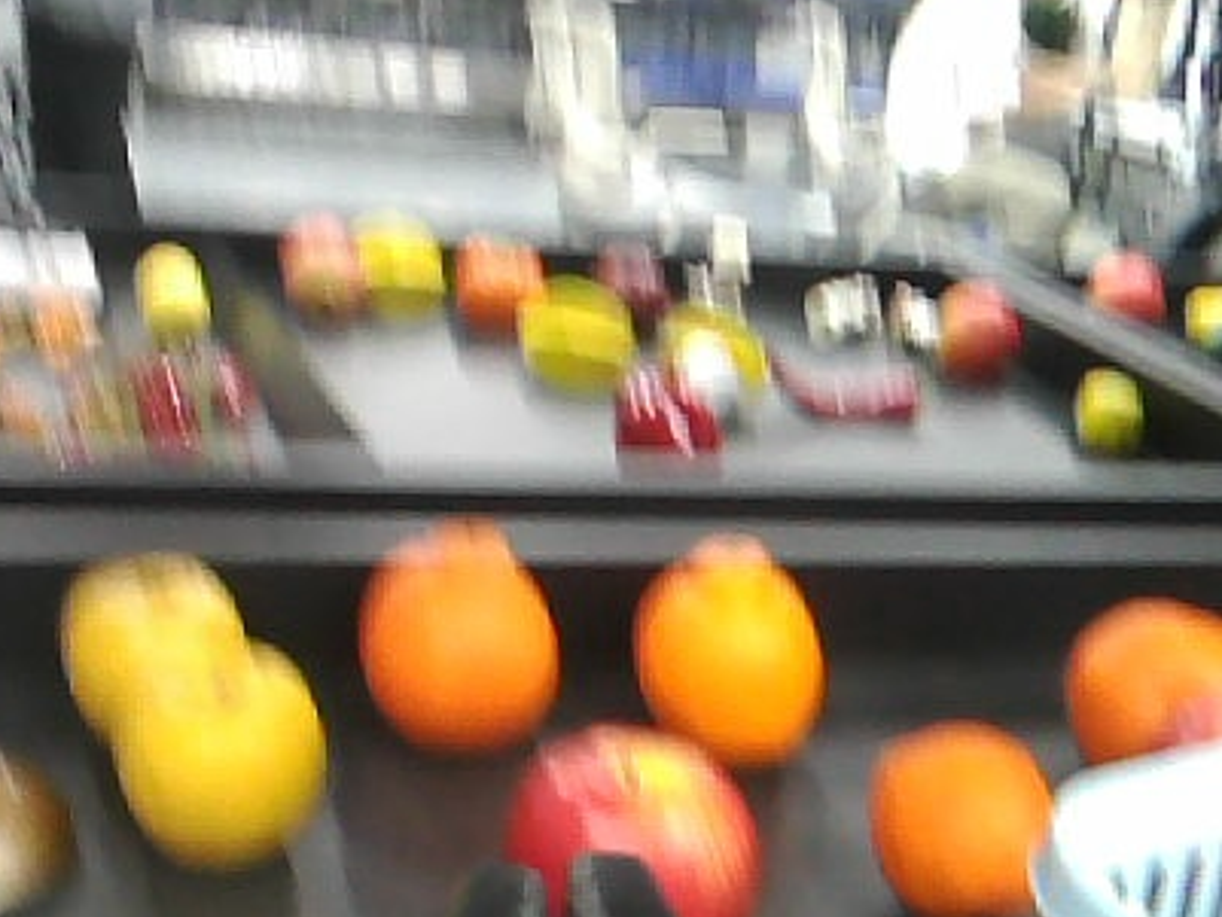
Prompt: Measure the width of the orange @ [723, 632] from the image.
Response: 9.0 cm.

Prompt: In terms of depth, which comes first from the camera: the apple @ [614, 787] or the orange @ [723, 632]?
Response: The apple.

